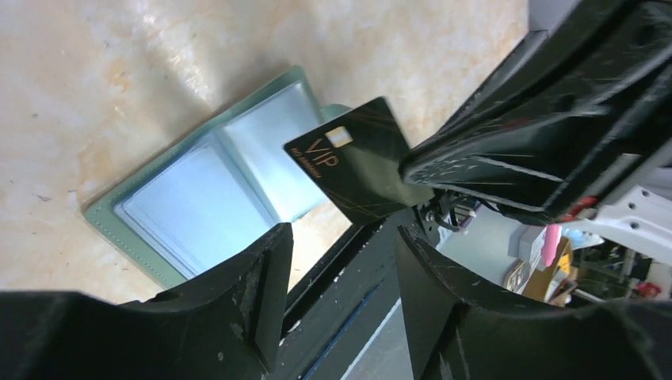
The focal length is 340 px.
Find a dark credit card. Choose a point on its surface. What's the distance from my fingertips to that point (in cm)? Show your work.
Where the fingertips would meet: at (341, 234), depth ~ 14.9 cm
Dark credit card: at (349, 153), depth ~ 16.8 cm
Ahead = object depth - fingertip depth = 16.8 - 14.9 = 1.9 cm
Right of the fingertips ~ 0.4 cm
Down from the fingertips ~ -3.7 cm
Straight-line distance = sqrt(ahead**2 + right**2 + down**2) = sqrt(1.9**2 + 0.4**2 + (-3.7)**2) = 4.2 cm
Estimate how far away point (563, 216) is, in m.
0.18
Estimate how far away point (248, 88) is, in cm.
23.0
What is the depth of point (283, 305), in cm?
12.4
